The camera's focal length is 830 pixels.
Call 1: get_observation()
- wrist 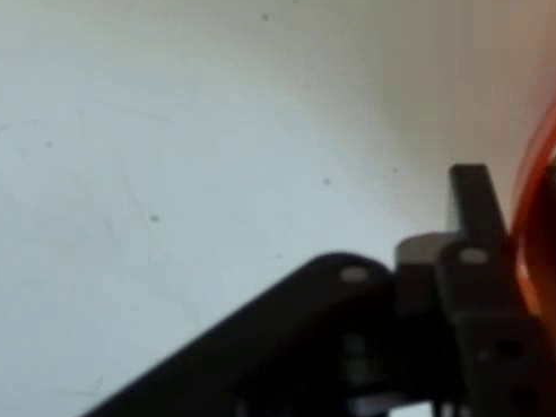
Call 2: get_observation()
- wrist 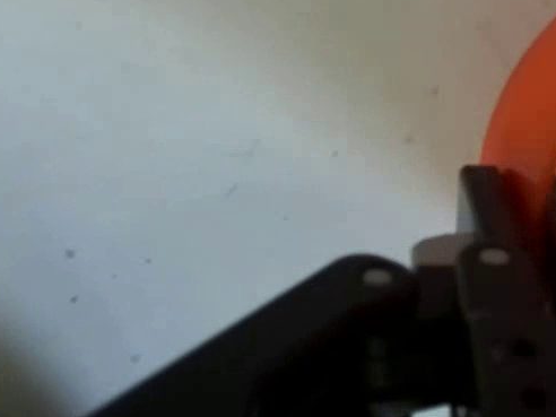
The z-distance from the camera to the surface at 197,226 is 236 millimeters.
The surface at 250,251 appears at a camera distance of 238 millimeters.
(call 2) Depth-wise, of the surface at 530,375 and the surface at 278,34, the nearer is the surface at 530,375.
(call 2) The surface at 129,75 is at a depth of 220 millimeters.
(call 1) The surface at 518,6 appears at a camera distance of 175 millimeters.
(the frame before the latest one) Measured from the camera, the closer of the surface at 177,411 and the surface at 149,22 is the surface at 177,411.
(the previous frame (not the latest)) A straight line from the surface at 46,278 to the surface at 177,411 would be 116 millimeters long.
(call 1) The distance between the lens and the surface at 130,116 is 190 millimeters.
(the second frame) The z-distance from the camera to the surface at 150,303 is 247 millimeters.
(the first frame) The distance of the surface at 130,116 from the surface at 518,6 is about 90 millimeters.
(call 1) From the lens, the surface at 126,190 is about 196 millimeters away.
